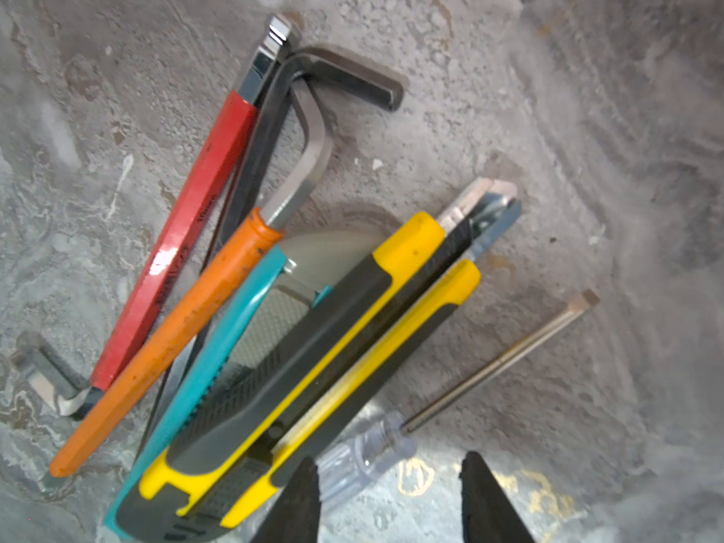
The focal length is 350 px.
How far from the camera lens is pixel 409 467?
0.120 metres

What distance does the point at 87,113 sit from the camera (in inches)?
6.22

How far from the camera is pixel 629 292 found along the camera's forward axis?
9.7 cm

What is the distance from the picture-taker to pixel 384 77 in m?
0.110

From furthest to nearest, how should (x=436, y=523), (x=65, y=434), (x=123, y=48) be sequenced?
(x=65, y=434) → (x=123, y=48) → (x=436, y=523)

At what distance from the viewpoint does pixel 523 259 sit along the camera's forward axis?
0.106 meters

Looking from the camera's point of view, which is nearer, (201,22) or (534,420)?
(534,420)

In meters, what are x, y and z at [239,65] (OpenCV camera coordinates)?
(-0.045, -0.072, 0.134)

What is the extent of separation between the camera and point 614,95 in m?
0.096

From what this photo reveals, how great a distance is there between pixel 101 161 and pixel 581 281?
0.194 meters

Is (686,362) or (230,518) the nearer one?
(686,362)

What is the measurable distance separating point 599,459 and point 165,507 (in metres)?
0.140

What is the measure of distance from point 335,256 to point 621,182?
0.087m

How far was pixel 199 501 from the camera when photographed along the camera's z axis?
0.115m

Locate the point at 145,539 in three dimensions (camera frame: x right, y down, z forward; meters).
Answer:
(-0.073, 0.086, 0.121)

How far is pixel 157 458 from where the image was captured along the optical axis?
11.6 cm

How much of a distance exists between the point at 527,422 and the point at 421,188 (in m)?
0.080

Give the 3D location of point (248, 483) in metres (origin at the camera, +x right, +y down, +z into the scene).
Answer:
(-0.038, 0.067, 0.117)

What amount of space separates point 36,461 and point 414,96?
0.241 metres

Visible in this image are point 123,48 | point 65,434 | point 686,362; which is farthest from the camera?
point 65,434

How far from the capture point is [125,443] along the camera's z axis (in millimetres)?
162

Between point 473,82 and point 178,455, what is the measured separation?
145mm

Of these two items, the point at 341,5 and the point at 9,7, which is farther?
the point at 9,7
